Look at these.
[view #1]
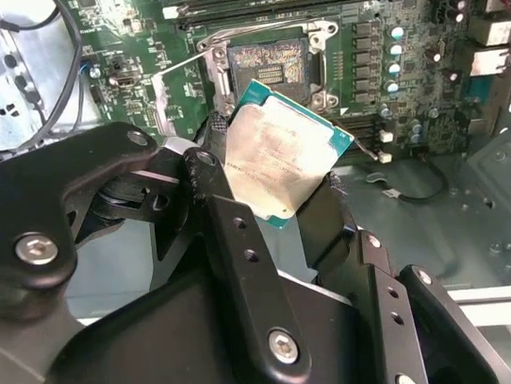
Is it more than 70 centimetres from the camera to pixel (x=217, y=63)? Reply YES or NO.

NO

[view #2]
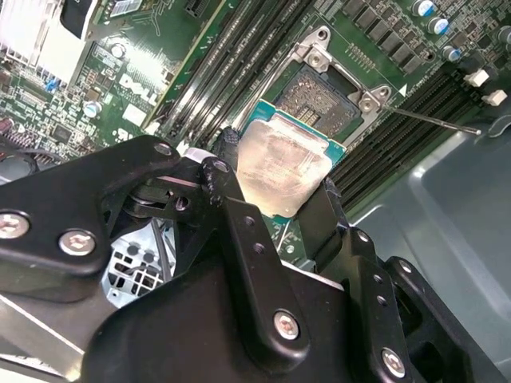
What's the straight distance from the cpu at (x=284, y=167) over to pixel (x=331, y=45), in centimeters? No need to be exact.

10 centimetres

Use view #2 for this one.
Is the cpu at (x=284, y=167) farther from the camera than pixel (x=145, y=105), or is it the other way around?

pixel (x=145, y=105)

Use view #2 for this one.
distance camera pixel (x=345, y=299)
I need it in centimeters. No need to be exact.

9 centimetres

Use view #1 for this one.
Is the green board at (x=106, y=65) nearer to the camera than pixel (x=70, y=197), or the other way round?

pixel (x=70, y=197)

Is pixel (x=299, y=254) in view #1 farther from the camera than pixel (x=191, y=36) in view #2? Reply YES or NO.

YES

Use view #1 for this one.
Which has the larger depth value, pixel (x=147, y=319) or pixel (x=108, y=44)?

pixel (x=108, y=44)

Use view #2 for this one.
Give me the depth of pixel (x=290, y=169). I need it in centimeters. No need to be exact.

14 centimetres

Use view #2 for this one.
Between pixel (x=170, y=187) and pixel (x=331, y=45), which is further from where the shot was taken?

pixel (x=331, y=45)

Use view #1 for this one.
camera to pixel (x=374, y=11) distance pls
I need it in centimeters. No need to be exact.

26 centimetres

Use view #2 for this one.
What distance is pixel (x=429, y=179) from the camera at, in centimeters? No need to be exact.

23 centimetres

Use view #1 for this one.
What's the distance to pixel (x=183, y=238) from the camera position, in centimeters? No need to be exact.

10 centimetres

